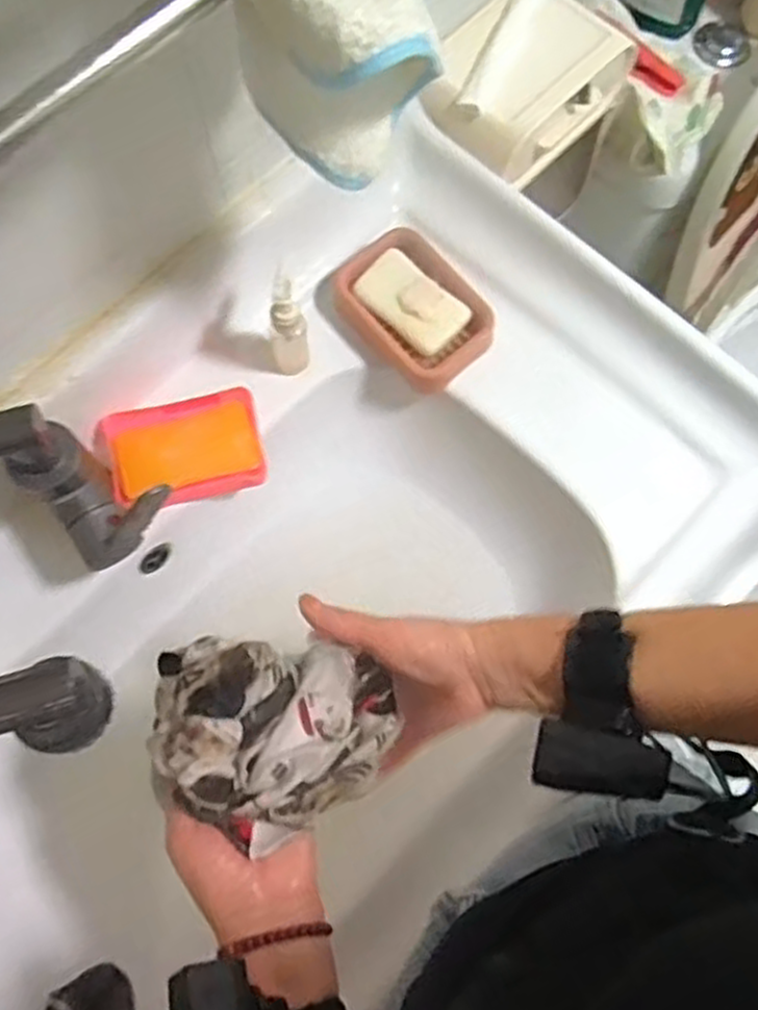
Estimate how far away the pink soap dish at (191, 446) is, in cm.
61.5
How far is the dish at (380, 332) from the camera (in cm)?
64.8
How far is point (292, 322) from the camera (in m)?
0.589
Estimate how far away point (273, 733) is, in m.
0.427
